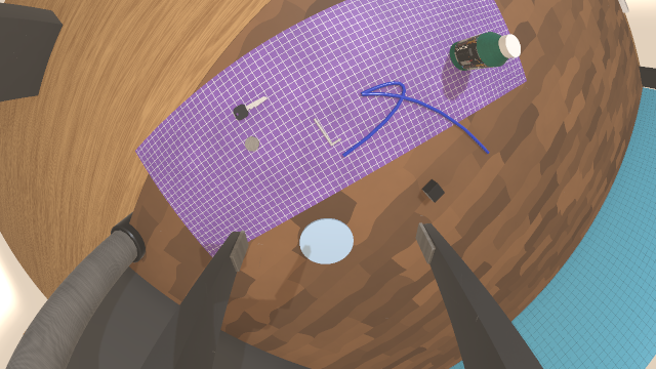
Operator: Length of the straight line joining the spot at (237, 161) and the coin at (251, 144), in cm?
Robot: 3.6 cm
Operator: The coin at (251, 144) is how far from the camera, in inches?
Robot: 12.8 in
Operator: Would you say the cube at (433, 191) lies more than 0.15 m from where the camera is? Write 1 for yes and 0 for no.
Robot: 1
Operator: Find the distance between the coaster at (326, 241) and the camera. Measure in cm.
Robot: 38.4 cm
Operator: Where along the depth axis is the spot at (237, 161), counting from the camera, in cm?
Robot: 33.3 cm
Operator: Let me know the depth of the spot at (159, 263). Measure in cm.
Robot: 38.7 cm
